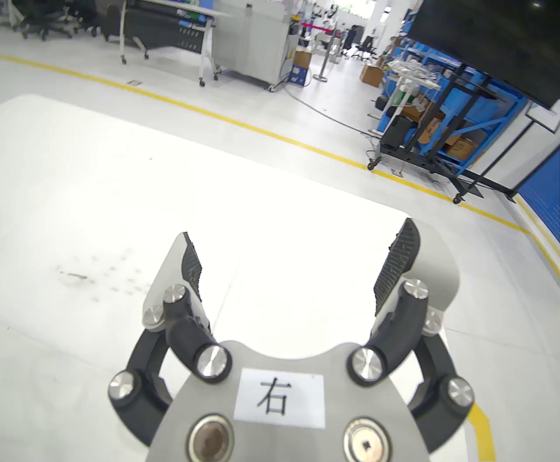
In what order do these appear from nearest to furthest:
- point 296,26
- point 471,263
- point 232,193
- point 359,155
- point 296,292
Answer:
point 296,292
point 232,193
point 471,263
point 359,155
point 296,26

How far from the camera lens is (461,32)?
112.5 cm

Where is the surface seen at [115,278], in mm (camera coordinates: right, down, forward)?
(-206, 71, 243)

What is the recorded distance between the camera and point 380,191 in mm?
1916

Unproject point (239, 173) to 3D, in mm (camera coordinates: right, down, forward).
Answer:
(-88, -93, 422)

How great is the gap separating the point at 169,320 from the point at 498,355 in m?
1.670

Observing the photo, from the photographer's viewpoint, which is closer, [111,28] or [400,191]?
[400,191]

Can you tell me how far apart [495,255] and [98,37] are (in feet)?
17.259

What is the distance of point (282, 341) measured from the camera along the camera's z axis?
0.821 ft

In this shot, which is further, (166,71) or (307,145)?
(166,71)

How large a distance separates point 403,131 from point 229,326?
2642mm

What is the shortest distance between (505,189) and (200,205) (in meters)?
3.497

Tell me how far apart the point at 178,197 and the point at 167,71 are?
2.896m

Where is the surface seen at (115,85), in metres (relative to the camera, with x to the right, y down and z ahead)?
(-1.640, -1.309, 1.898)

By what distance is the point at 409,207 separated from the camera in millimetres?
1802

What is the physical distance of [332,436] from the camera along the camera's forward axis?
0.043 meters

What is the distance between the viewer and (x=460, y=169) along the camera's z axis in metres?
2.400

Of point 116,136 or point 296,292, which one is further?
point 116,136

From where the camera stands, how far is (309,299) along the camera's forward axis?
293 millimetres

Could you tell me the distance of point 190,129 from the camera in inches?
69.79

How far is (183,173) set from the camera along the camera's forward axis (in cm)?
38.2

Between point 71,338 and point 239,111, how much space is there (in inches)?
93.63

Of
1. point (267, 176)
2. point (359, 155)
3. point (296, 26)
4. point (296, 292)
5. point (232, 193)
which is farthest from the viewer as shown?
point (296, 26)
